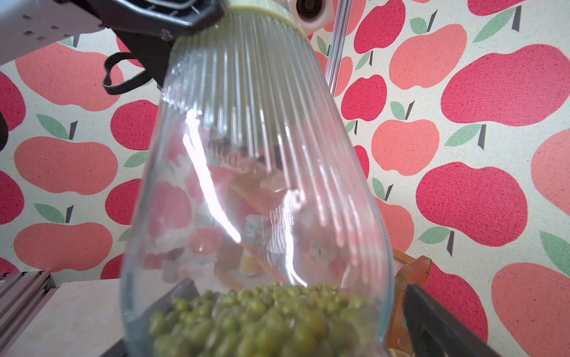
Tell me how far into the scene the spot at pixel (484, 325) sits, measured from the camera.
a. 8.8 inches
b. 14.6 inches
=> b
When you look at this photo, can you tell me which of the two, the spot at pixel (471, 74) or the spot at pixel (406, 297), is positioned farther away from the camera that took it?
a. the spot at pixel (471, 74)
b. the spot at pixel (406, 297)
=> a
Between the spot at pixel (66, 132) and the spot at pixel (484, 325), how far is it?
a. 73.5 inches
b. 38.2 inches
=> b
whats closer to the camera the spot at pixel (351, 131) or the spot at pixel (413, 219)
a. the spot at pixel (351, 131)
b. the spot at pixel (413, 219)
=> b
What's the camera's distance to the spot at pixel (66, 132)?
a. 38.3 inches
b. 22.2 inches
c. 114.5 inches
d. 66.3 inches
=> b
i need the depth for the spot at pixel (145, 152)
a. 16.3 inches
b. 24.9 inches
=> b
